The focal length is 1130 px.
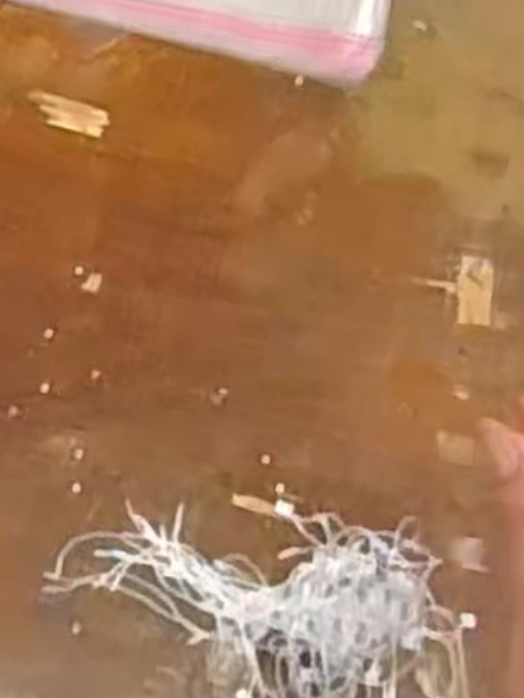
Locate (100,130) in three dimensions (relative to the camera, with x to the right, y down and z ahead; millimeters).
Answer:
(-105, -142, 721)

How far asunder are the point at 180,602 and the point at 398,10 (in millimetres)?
415

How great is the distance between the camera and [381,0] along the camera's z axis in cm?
77.0

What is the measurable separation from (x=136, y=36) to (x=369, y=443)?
1.012 ft

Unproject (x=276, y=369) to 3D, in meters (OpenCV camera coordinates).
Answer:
(0.008, 0.011, 0.691)

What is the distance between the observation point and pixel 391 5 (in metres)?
0.770

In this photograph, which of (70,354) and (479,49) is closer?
(70,354)

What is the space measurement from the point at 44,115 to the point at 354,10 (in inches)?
8.95

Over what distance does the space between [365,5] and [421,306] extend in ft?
0.718

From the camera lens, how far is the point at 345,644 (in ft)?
2.122

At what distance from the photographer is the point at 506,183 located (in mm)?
750

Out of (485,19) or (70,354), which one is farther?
(485,19)

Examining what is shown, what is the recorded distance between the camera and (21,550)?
64.1cm

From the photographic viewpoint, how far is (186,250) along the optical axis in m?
0.704

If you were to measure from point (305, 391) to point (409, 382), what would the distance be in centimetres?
6.2

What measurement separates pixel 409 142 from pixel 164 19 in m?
0.186

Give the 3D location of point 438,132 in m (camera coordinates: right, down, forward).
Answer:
(0.117, -0.143, 0.749)

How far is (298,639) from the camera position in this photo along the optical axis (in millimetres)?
645

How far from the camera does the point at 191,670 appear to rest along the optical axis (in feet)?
2.093

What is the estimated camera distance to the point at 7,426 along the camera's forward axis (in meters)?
0.656
